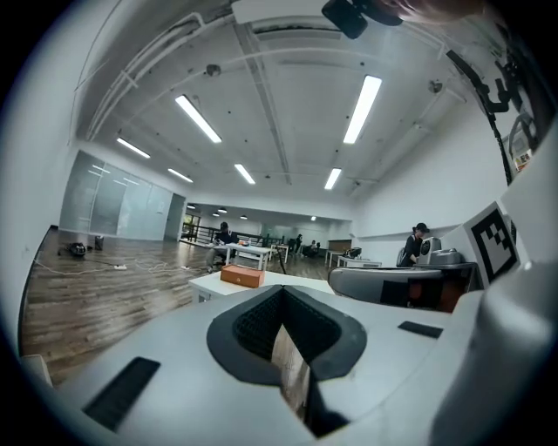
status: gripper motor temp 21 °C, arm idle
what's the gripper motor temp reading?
The gripper motor is at 21 °C.
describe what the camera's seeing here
A fisheye view of a large, open office-like room with a wooden floor, an orange-brown box on a white table, people in the background and dark gripper fingers up front.
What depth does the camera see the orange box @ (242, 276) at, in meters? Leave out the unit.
0.71
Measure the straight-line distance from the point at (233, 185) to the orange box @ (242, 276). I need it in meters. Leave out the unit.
5.59
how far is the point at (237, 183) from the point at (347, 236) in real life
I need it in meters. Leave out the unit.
5.44
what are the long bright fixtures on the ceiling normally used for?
They're used to light up the room.
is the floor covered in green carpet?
No, it's a wood-look floor.
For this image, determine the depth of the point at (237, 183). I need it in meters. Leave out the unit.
5.59
